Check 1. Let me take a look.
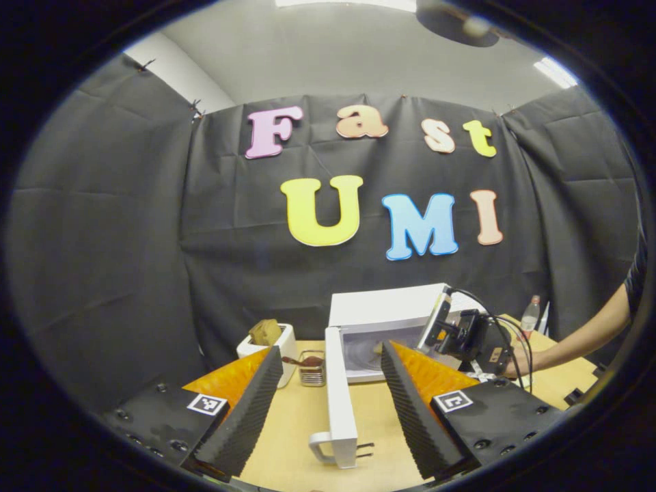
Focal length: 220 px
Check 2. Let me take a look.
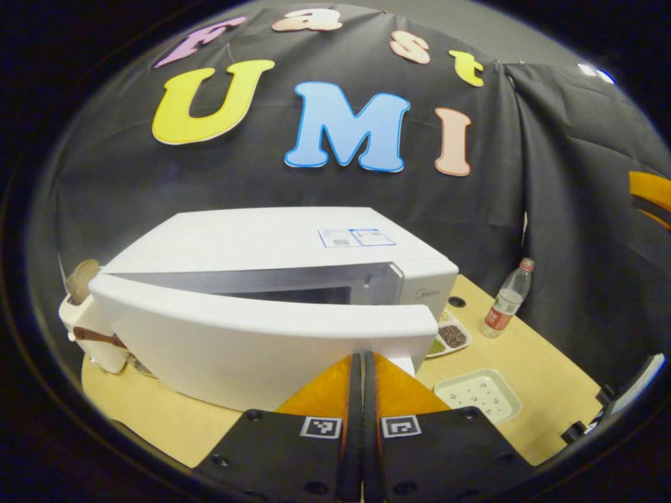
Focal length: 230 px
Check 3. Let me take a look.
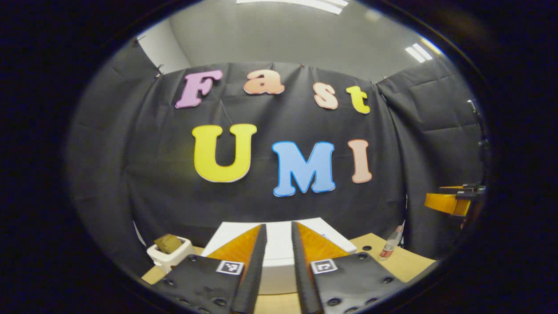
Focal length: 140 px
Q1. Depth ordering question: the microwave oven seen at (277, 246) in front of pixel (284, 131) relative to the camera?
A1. Yes

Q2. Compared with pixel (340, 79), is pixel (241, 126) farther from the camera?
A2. No

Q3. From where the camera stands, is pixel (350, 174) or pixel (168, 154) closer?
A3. Pixel (168, 154)

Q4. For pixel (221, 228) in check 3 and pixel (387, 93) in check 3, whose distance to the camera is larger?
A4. Pixel (387, 93) in check 3

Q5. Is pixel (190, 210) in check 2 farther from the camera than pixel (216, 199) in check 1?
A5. No

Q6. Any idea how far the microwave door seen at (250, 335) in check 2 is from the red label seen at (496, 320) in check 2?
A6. About 50.4 cm

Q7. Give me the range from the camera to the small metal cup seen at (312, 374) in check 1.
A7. About 53.8 cm

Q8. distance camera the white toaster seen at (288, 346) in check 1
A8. About 59.7 cm

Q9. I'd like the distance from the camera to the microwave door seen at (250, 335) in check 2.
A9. About 12.0 cm

